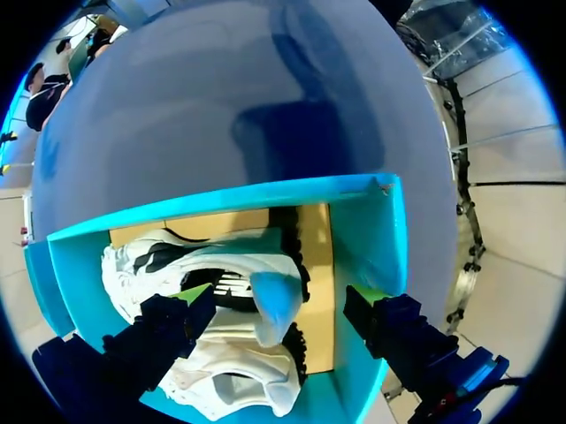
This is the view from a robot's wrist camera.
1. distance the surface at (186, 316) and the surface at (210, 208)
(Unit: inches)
About 1.9in
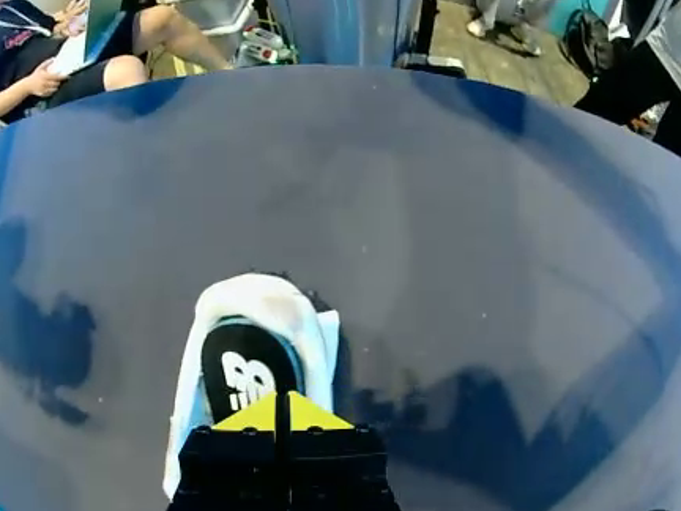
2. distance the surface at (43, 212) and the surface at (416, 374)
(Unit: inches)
About 18.3in
